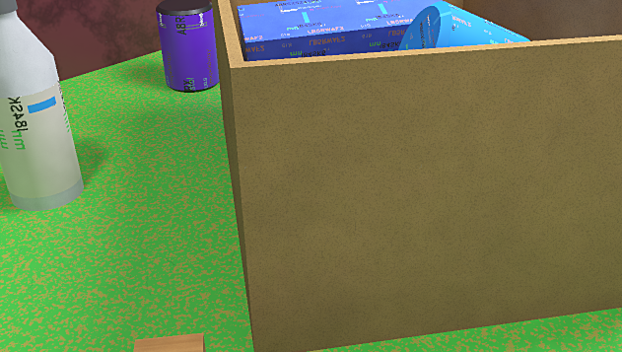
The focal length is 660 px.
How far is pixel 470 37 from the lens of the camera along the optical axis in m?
0.497

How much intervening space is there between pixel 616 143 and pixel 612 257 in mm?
99

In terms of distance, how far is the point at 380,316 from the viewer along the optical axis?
46.9 cm

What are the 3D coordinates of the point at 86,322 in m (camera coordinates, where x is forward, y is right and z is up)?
(0.505, -0.173, -0.113)

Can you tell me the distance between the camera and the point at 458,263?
0.457 meters

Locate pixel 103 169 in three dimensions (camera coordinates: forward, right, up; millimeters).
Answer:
(714, -223, 7)

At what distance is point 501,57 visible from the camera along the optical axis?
383mm

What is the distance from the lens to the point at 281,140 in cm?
38.6

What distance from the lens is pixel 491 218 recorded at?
1.450ft

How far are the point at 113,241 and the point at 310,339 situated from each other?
0.228 metres

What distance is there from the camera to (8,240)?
0.602 m

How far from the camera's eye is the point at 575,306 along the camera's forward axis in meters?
0.499

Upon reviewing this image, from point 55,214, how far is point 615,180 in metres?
0.495

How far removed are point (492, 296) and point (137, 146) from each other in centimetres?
45.1

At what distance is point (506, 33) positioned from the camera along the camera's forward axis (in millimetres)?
520

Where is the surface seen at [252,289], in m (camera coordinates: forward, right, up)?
(0.437, -0.039, -0.076)
